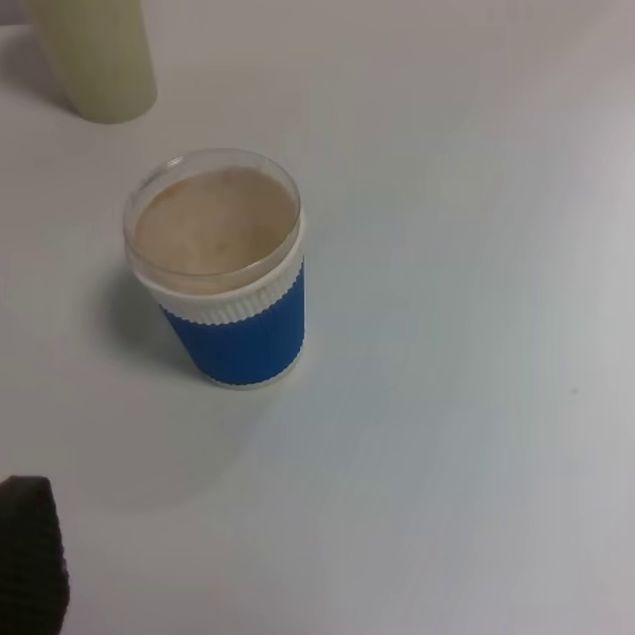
Jaw opening for the cup @ column 237, row 320 (m)? Number only. Answer: 0.068
Measure longest side of the cup @ column 237, row 320. In m, please. Number only. Answer: 0.107
